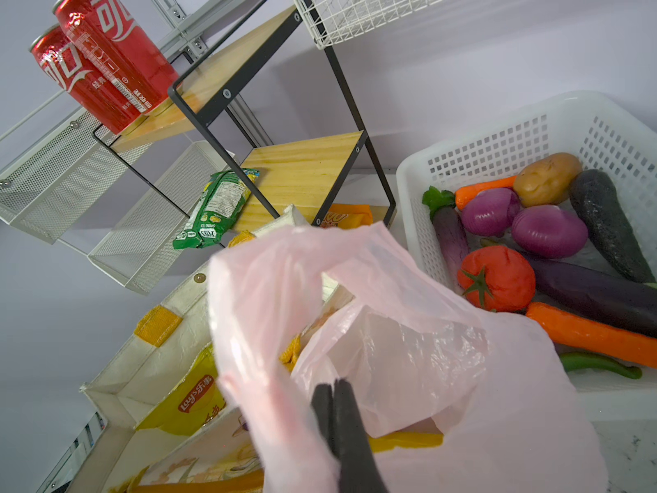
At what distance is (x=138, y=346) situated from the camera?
0.325 metres

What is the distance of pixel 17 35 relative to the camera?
17.85 inches

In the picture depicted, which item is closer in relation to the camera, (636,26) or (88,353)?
(636,26)

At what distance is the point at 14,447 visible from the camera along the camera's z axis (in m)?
0.559

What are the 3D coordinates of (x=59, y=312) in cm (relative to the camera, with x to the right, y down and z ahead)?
(-53.9, 12.3, 55.9)

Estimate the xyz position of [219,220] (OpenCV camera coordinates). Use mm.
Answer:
(-173, -40, 437)

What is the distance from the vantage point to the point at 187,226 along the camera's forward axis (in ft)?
1.571

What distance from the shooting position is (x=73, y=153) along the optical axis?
20.02 inches

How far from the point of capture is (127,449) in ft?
0.885

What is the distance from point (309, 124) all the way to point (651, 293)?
63.3 cm

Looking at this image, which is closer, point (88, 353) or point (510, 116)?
point (510, 116)

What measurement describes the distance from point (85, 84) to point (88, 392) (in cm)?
33.3

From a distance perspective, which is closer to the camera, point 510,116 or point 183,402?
point 183,402

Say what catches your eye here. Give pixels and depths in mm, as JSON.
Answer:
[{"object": "large yellow crisp packet", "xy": [192, 397], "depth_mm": 288}]

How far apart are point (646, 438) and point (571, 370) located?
6.4 centimetres

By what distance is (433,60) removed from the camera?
0.417 m

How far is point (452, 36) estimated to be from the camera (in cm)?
38.1

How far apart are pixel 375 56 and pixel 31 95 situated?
0.596 meters
